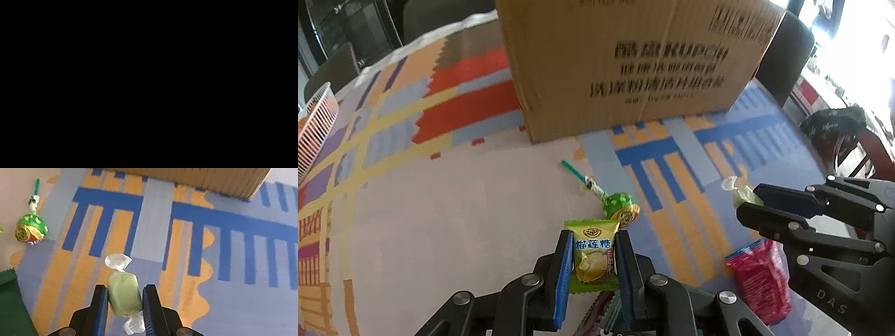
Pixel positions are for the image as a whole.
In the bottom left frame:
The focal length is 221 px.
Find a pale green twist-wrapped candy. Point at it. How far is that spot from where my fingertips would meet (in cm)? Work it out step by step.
Where the fingertips would meet: at (126, 292), depth ≈ 12.9 cm
Pale green twist-wrapped candy: at (124, 295), depth ≈ 11.9 cm
Forward = object depth - fingertip depth = 11.9 - 12.9 = -1.0 cm
Right of the fingertips ≈ -0.1 cm
Down from the fingertips ≈ -0.1 cm
Distance = sqrt(forward^2 + right^2 + down^2) = sqrt((-1.0)^2 + (-0.1)^2 + (-0.1)^2) = 1.0 cm
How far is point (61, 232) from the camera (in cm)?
18.0
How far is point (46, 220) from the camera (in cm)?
18.6
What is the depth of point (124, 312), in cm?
11.8
